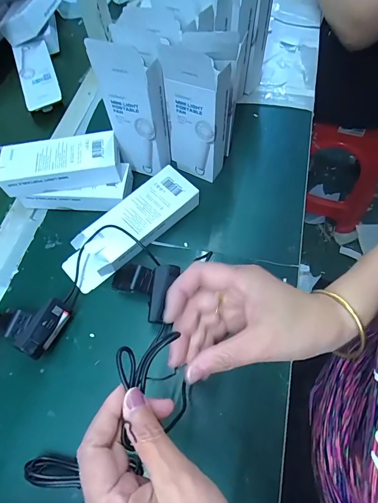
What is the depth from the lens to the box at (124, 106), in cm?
42.5
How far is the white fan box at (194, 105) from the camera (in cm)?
43.5
